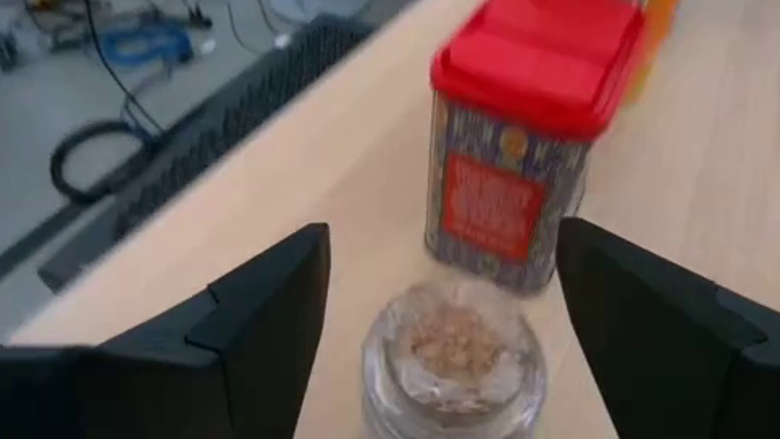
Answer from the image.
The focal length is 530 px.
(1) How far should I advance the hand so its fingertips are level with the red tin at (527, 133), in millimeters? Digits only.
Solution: 34
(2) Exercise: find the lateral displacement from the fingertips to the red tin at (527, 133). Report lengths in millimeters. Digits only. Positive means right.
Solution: 22
